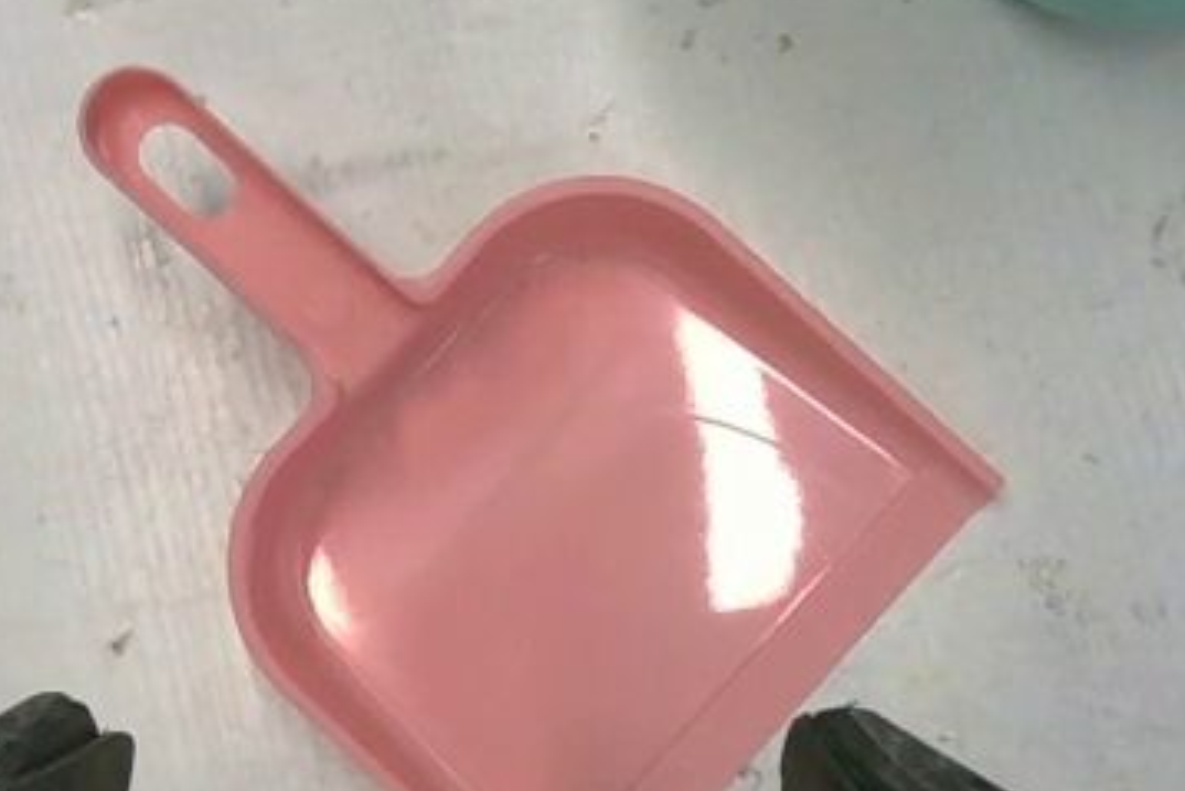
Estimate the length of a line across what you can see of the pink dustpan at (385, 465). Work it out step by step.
Real span: about 12.9 cm
Edges: (243, 624), (639, 183)
Span in the image = sqrt((639 - 243)^2 + (624 - 183)^2) = 593 px
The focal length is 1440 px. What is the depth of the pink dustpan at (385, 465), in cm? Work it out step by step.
Depth = focal length * real span / span in the image = 1440 * 12.9 / 593 = 31.3 cm
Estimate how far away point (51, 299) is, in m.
0.35
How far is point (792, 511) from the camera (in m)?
0.33
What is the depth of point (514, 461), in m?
0.34
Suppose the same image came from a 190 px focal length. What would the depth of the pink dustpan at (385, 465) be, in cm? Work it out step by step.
Depth = focal length * real span / span in the image = 190 * 12.9 / 593 = 4.1 cm
